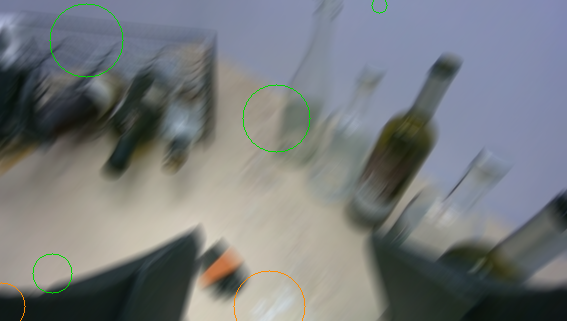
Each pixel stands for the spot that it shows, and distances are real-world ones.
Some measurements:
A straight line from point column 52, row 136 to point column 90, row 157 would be 3.0 inches long.
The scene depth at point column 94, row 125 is 22.6 inches.
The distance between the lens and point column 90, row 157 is 20.7 inches.
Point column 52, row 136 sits 18.0 inches from the camera.
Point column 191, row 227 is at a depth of 18.0 inches.
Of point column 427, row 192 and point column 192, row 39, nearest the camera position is point column 427, row 192.
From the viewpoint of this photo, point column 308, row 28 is 26.8 inches away.
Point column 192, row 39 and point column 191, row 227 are 29.2 inches apart.
